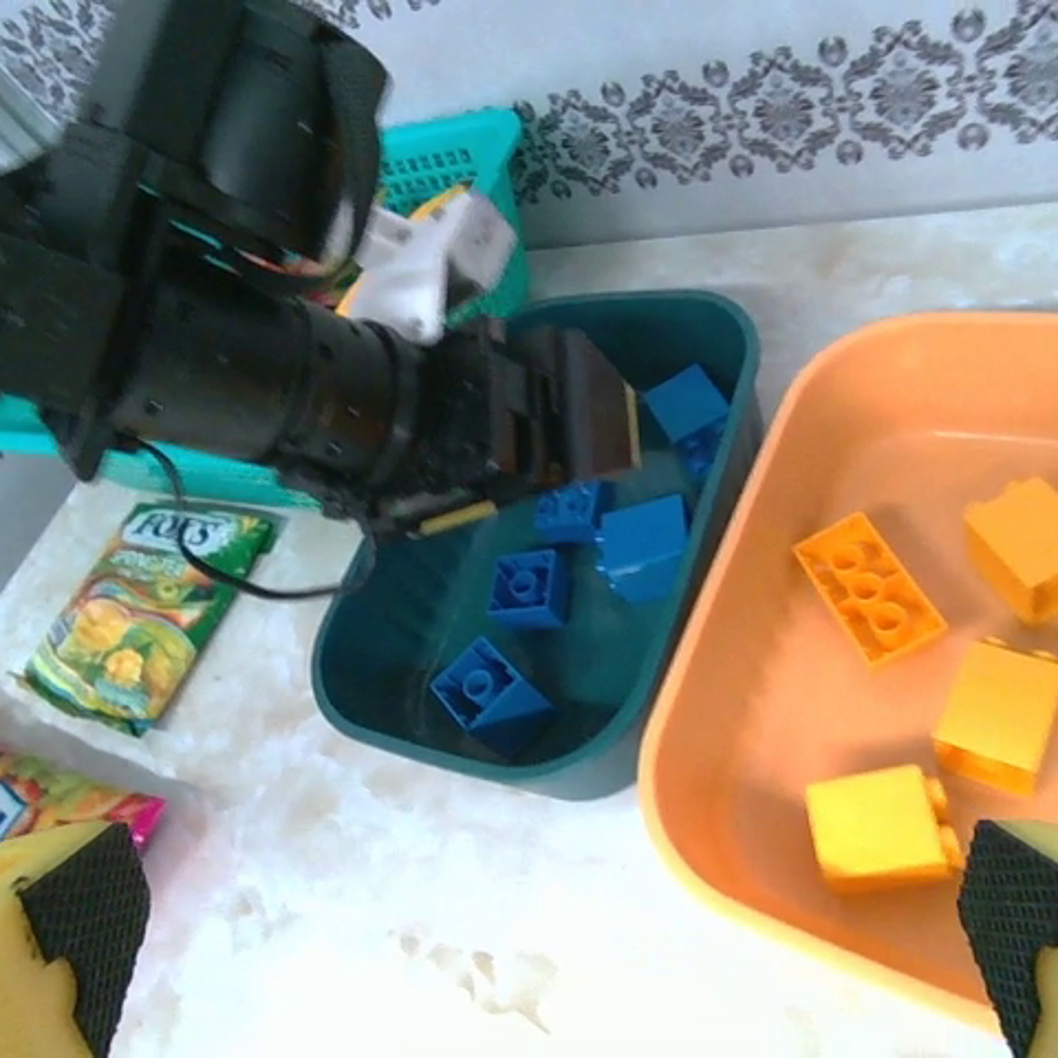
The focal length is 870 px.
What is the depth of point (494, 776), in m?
0.314
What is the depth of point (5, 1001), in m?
0.071
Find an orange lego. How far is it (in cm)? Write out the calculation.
Position in the image: (882, 832)
Edge pixels: (813, 844), (945, 818)
Span in pixels = sqrt((945 - 813)^2 + (844 - 818)^2) = 135 px
Physical span ≈ 4.3 cm
Distance = focal length * physical span / span in pixels = 870 * 4.3 / 135 = 27.7 cm
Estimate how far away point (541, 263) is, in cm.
59.0
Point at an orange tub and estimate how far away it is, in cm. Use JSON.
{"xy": [920, 413], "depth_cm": 37.6}
